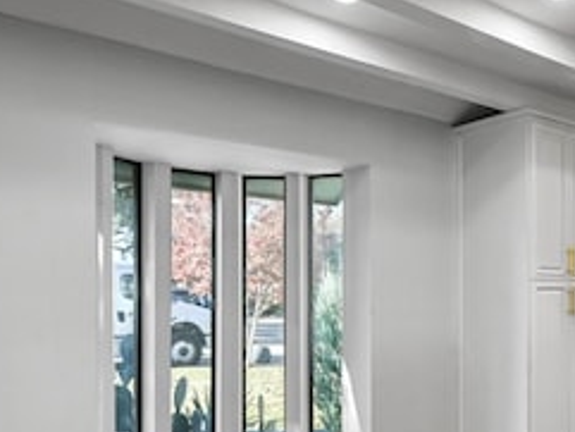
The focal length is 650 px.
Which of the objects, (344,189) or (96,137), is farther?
(344,189)

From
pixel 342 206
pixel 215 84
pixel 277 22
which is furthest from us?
pixel 342 206

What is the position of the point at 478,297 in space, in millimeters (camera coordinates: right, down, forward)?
(1369, 577, 4452)

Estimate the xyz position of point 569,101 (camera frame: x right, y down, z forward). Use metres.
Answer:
(1.96, -0.80, 4.36)

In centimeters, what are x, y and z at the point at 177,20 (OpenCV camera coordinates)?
(-47, -91, 343)

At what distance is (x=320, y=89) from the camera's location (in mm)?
4091

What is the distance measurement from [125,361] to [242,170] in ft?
4.75

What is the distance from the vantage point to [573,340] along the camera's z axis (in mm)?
4303

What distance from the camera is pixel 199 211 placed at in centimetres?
467

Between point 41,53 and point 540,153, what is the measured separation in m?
2.91

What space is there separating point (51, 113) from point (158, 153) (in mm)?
859

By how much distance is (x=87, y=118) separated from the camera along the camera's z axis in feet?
11.5

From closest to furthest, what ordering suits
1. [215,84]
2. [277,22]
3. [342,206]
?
[277,22], [215,84], [342,206]

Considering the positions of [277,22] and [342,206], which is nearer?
[277,22]

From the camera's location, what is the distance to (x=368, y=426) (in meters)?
4.13

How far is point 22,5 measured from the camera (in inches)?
129

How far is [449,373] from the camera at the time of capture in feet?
14.8

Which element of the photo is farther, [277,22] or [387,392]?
[387,392]

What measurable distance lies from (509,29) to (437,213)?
1736 mm

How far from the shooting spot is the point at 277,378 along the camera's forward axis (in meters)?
4.68

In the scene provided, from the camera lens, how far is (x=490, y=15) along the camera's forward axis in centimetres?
304

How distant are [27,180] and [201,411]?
2.01 m

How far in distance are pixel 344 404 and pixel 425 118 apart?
207 centimetres
